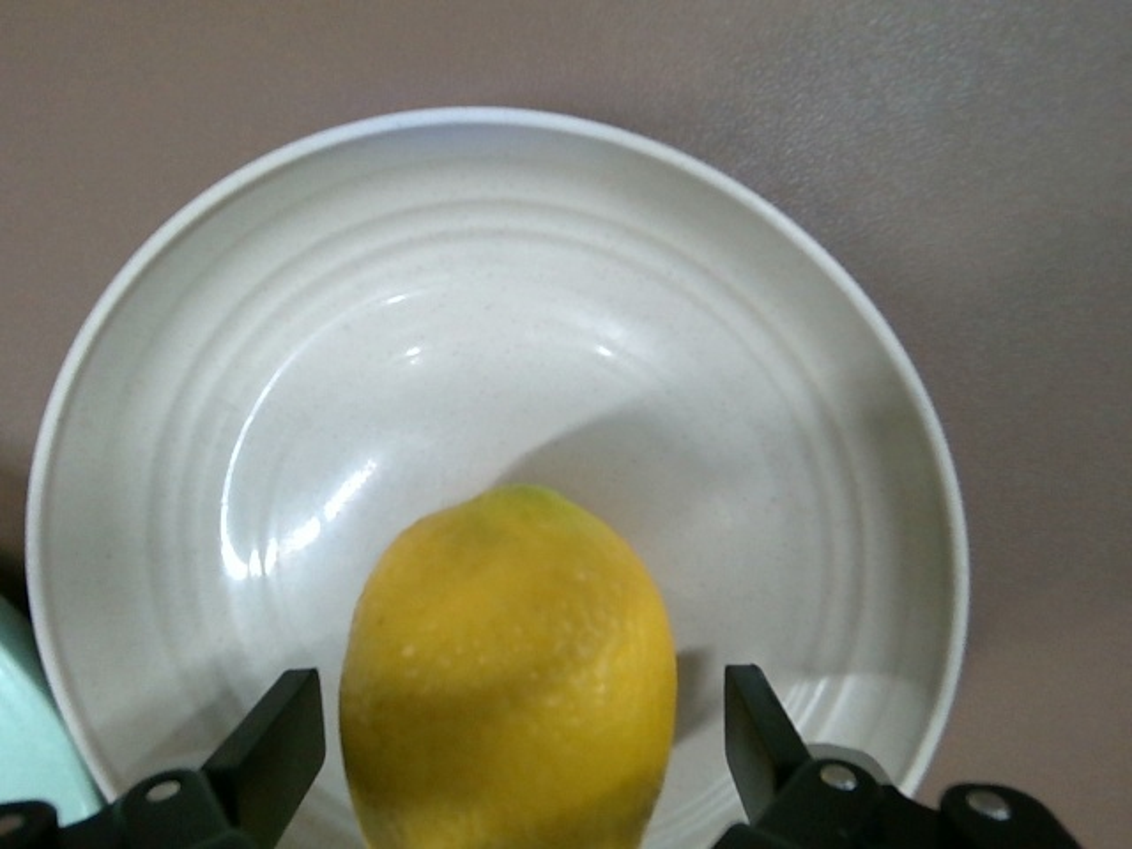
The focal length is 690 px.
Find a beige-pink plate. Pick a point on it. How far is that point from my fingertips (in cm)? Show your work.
Where the fingertips would meet: pixel (525, 676), depth ~ 16.4 cm
Beige-pink plate: pixel (497, 319), depth ~ 14.9 cm
Ahead = object depth - fingertip depth = 14.9 - 16.4 = -1.5 cm
Right of the fingertips ~ -0.5 cm
Down from the fingertips ~ -8.3 cm
Straight-line distance = sqrt(ahead**2 + right**2 + down**2) = sqrt((-1.5)**2 + (-0.5)**2 + (-8.3)**2) = 8.4 cm
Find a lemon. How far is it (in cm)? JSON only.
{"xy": [510, 687], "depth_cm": 10.3}
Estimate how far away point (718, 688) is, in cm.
15.7
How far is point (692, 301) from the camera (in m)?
0.141
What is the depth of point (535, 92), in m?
0.150
